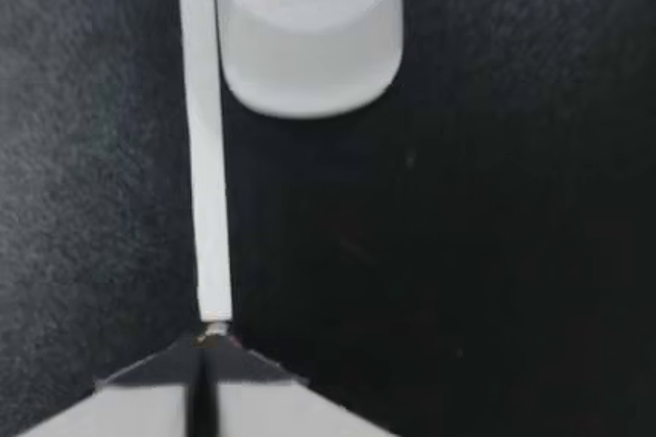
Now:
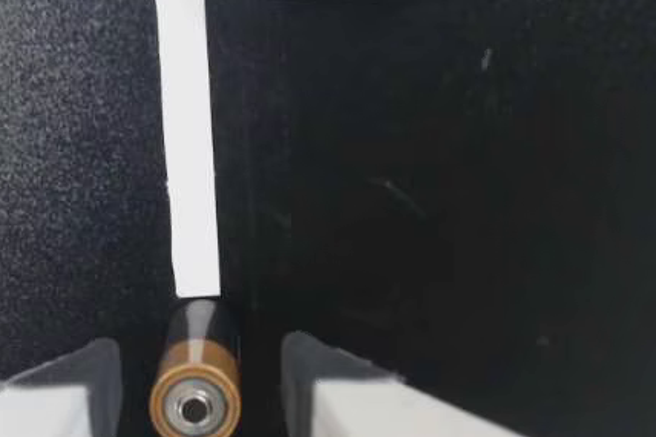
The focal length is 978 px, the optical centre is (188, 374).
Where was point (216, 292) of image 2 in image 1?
[229, 317]
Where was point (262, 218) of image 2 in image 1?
[261, 265]
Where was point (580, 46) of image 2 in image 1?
[473, 149]
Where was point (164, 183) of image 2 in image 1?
[193, 241]
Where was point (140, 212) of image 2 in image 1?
[176, 261]
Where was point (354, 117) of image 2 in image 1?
[323, 196]
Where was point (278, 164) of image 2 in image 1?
[271, 228]
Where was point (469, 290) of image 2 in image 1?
[408, 315]
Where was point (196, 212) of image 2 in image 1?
[215, 261]
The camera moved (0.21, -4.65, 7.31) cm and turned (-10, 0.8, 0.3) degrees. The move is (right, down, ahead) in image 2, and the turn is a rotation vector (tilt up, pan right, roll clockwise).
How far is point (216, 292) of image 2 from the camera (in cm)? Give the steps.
Same point in image 1: (229, 317)
Lens distortion: small
With the camera's turn undone = (229, 317) rotated by (10, -0.8, -0.3) degrees = (215, 142)
Disparity in y = 142 - 292 = -150 px
Pixels from centre = 142 - 374 = -232 px
Depth = (focal length * move down - pixels from centre * move ahead) / disparity = (978 * (-4.65) - (-232) * 7.31) / (-150) = (-4547.7 - (-1695.92)) / (-150) = -2851.78 / (-150) = 19.0 cm
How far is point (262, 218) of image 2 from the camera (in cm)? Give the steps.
Same point in image 1: (261, 265)
Lens distortion: small
With the camera's turn undone = (261, 265) rotated by (10, -0.8, -0.3) degrees = (249, 87)
Disparity in y = 87 - 218 = -131 px
Pixels from centre = 87 - 374 = -287 px
Depth = (focal length * move down - pixels from centre * move ahead) / disparity = (978 * (-4.65) - (-287) * 7.31) / (-131) = (-4547.7 - (-2097.97)) / (-131) = -2449.73 / (-131) = 18.7 cm
